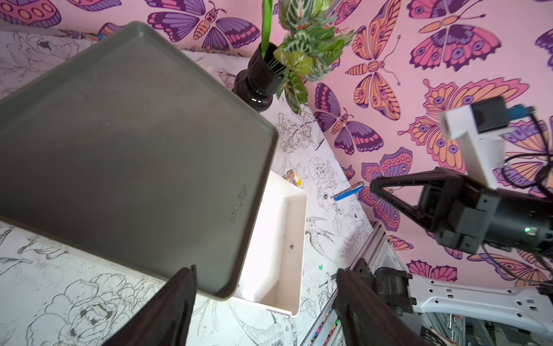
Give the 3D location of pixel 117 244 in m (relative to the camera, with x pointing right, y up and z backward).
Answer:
(-0.105, -0.049, -0.135)

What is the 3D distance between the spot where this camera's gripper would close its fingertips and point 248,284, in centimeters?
25.4

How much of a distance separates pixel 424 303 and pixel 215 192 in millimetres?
496

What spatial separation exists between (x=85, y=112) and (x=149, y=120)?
0.044m

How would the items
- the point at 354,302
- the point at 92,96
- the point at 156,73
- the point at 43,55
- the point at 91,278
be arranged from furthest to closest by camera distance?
1. the point at 43,55
2. the point at 91,278
3. the point at 156,73
4. the point at 92,96
5. the point at 354,302

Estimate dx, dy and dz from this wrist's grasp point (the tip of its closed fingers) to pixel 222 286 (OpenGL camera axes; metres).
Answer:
(-0.039, -0.042, -0.069)

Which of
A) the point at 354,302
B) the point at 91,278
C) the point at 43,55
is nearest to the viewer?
the point at 354,302

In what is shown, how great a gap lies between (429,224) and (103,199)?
325 mm

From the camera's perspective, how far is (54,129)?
138 mm

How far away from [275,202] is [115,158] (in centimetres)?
29.8

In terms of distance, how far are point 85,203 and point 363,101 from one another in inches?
30.00

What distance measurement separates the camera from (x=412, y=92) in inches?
23.04

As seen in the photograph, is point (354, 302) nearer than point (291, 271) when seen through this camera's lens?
Yes

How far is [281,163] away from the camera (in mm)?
567

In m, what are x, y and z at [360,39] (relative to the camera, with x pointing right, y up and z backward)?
(0.310, 0.408, -0.646)

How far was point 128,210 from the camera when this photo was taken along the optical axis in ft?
0.481

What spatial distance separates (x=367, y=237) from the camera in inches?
26.75

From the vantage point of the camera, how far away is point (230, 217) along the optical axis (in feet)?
0.632

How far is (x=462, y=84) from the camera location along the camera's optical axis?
20.09 inches

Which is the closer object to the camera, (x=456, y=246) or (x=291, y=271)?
(x=456, y=246)

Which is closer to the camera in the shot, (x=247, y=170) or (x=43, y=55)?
(x=247, y=170)

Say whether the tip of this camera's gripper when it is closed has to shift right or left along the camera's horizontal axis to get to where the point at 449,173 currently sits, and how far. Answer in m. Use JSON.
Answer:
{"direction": "right", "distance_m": 0.199}

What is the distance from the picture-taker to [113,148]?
15.5 centimetres

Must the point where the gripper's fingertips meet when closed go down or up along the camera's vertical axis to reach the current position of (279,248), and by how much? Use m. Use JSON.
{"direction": "down", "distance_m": 0.093}

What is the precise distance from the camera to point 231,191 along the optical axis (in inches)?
8.00

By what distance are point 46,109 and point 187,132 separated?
0.318 feet

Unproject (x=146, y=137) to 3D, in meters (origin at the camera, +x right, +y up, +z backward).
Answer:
(-0.109, 0.027, -0.173)
